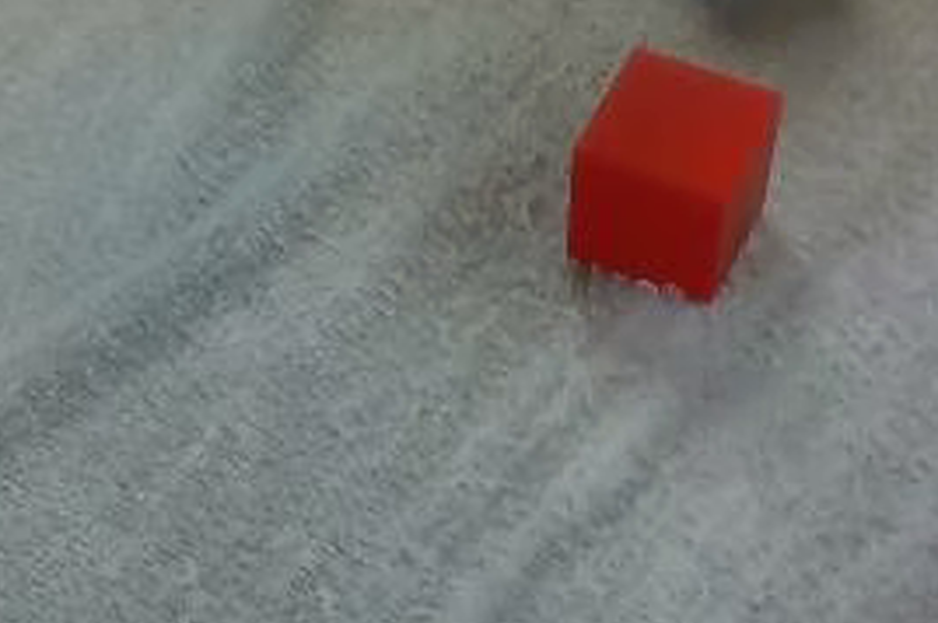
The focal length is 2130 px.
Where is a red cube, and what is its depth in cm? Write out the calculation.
Location: (673, 169)
Edges: (635, 282), (704, 69)
Size in the image = sqrt((704 - 635)**2 + (282 - 69)**2) = 224 px
True size ~ 5.2 cm
Depth = focal length * true size / size in the image = 2130 * 5.2 / 224 = 49.4 cm
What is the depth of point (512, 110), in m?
0.55
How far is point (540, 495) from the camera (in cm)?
47.4
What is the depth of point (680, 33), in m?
0.56
